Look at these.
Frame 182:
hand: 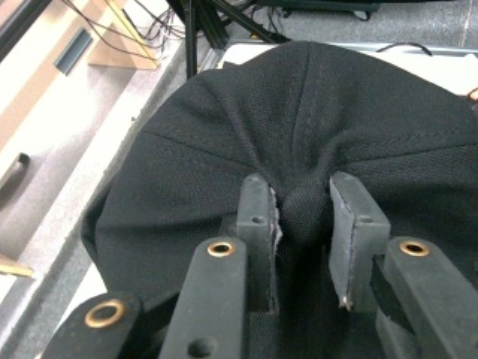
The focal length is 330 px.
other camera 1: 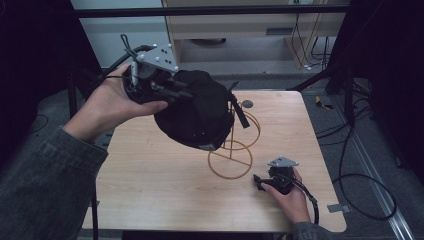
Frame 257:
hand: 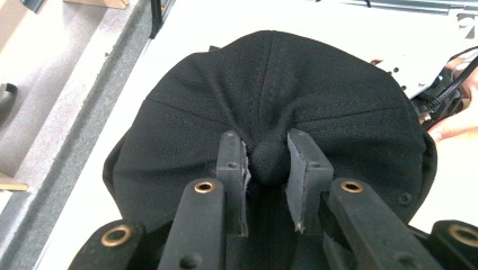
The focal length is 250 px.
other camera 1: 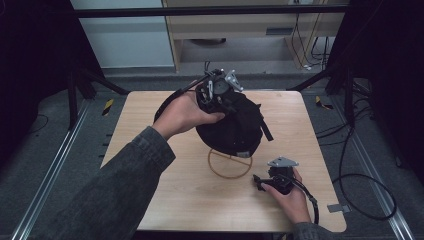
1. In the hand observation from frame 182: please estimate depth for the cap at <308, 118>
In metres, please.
0.12m.
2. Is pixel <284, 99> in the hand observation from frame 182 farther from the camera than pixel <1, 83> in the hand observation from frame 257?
Nope.
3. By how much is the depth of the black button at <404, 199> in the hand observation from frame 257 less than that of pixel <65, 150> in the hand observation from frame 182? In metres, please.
1.66m.
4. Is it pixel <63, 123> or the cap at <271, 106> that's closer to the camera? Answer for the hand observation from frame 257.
The cap at <271, 106>.
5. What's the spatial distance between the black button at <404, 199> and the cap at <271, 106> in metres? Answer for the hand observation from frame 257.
0.08m.
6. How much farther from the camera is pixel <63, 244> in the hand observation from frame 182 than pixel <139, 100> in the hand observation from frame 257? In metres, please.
1.01m.
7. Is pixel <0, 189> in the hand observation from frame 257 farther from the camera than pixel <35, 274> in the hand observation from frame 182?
Nope.
